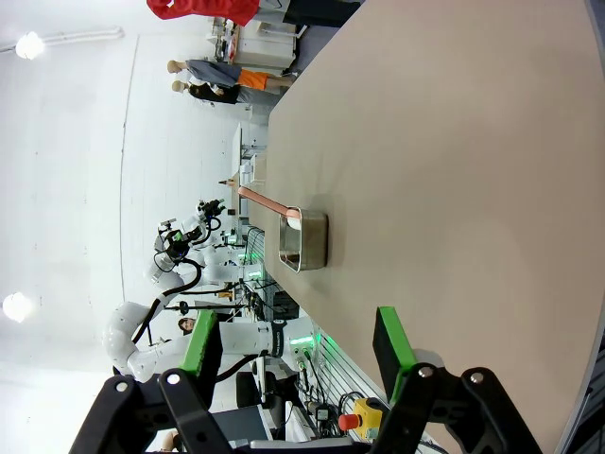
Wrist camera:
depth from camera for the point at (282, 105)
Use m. 1.046 meters
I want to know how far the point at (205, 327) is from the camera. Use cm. 13.2 centimeters
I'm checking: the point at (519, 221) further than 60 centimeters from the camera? No
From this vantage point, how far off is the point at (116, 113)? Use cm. 381.3 centimeters
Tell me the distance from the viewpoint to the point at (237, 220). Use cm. 402.8 centimeters
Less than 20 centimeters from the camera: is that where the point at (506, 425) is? Yes
